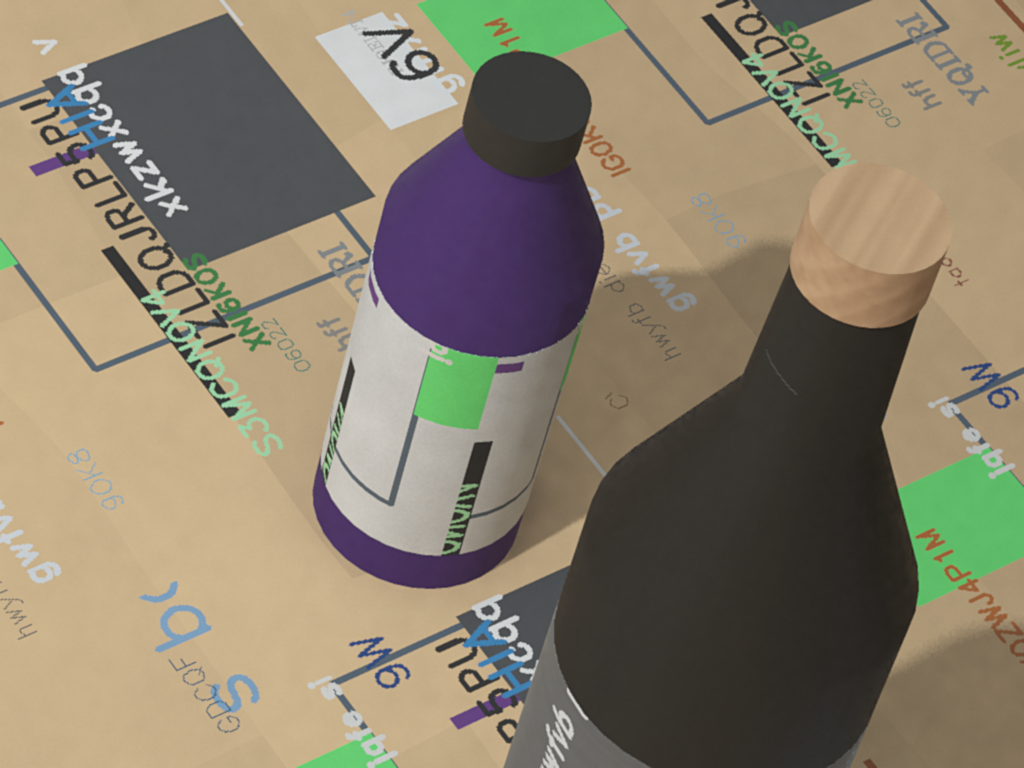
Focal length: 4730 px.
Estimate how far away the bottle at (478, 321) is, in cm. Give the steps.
Real span ~ 5.6 cm
Edge pixels: (362, 291), (575, 347)
Span in pixels = sqrt((575 - 362)**2 + (347 - 291)**2) = 220 px
Depth = focal length * real span / span in pixels = 4730 * 5.6 / 220 = 120.4 cm
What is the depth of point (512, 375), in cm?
119.6
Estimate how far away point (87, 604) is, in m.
1.24
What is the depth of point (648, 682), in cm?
103.4
